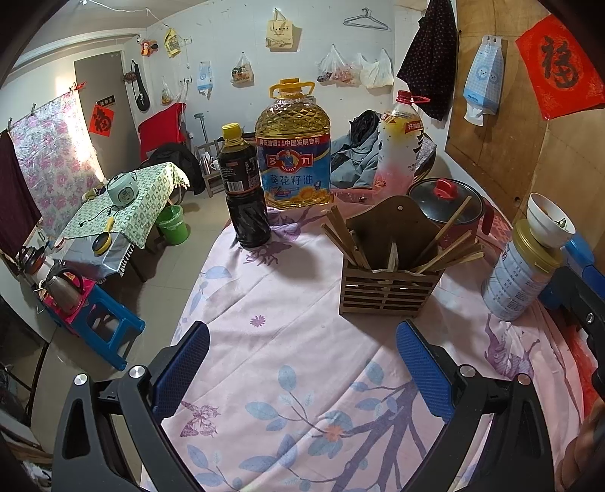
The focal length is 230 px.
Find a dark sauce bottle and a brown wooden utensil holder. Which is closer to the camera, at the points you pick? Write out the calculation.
Dark sauce bottle: at (238, 164), depth ~ 38.0 cm
Brown wooden utensil holder: at (387, 293), depth ~ 32.8 cm
Comparison: 32.8 < 38.0
Closer to the camera: brown wooden utensil holder
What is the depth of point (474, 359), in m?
0.294
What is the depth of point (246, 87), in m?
1.873
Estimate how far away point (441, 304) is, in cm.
38.1
